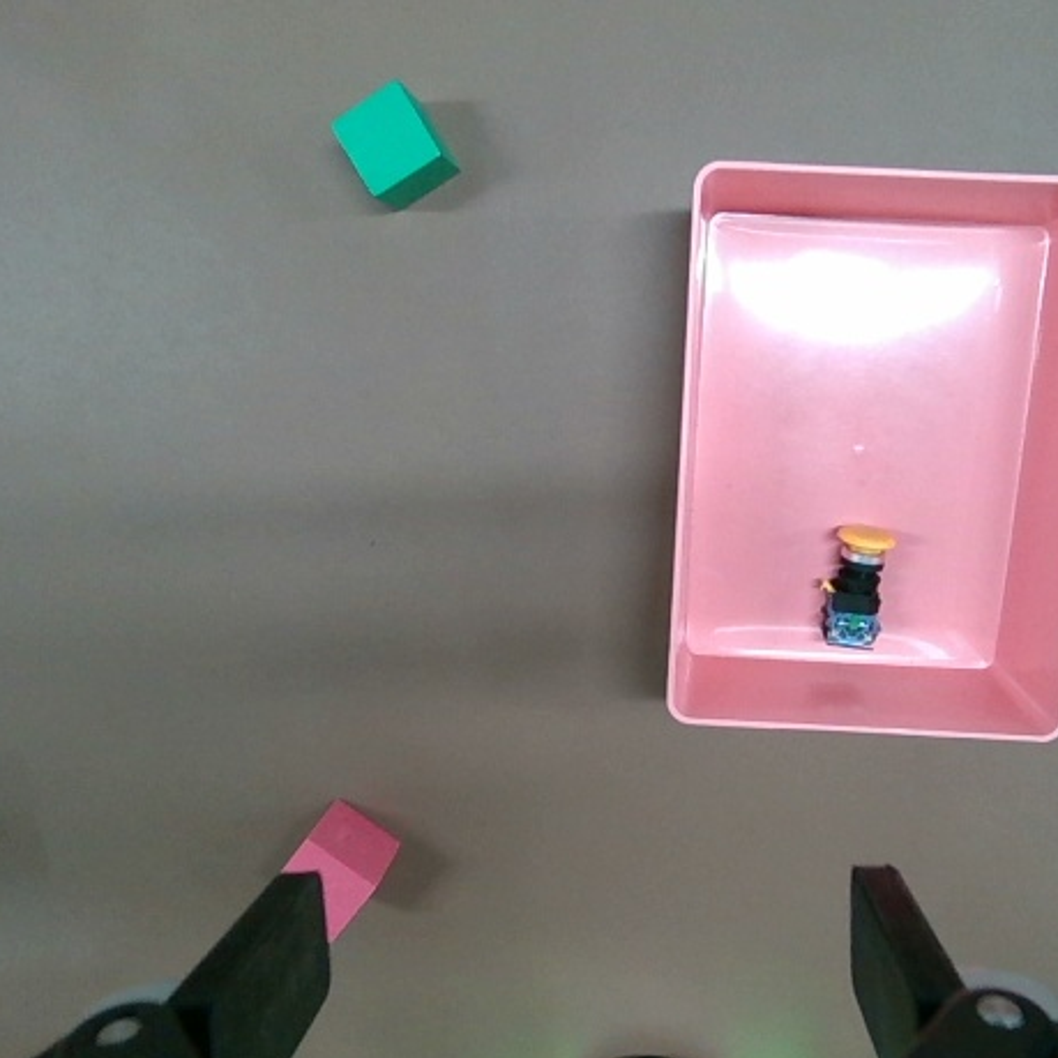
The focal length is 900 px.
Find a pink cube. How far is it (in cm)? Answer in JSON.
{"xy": [349, 847], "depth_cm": 64.0}
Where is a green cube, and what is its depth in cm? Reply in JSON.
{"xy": [390, 139], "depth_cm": 52.0}
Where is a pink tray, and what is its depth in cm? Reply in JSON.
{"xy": [907, 335], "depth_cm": 58.2}
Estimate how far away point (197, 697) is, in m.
0.662
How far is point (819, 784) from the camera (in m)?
0.658
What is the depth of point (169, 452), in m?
0.619
